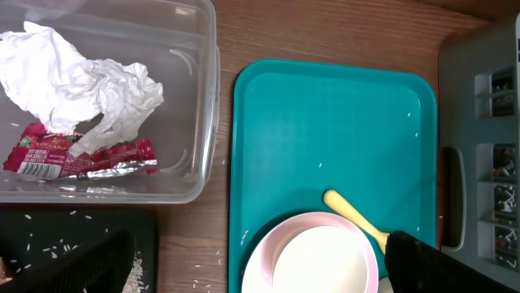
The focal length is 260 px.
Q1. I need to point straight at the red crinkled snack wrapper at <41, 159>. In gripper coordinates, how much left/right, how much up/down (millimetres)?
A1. 215 mm to the left and 50 mm down

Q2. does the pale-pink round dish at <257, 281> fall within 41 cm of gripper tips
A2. yes

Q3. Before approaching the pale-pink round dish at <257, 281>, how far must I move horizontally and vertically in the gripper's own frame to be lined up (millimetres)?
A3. 5 mm to the left and 224 mm down

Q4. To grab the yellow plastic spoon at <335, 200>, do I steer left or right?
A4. right

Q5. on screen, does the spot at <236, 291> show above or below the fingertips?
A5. below

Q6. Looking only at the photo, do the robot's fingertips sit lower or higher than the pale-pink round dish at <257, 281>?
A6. higher

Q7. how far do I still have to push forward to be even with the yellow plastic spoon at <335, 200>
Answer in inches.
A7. approx. 8.6 in

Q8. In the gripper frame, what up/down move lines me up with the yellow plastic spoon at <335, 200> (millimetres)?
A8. 149 mm down

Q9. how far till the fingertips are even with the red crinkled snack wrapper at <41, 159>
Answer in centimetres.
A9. approx. 15.3 cm

